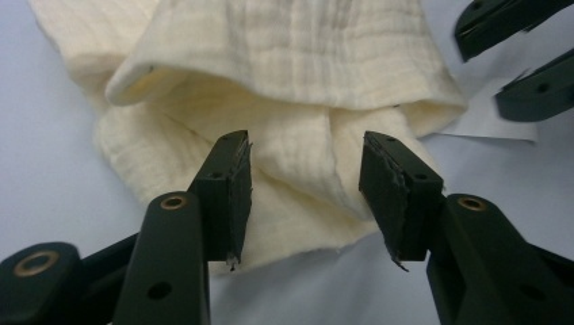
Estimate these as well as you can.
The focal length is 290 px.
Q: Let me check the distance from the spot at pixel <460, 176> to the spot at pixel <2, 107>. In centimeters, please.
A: 21.9 centimeters
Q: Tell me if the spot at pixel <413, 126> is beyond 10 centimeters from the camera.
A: yes
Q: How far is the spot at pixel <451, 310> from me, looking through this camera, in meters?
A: 0.063 meters
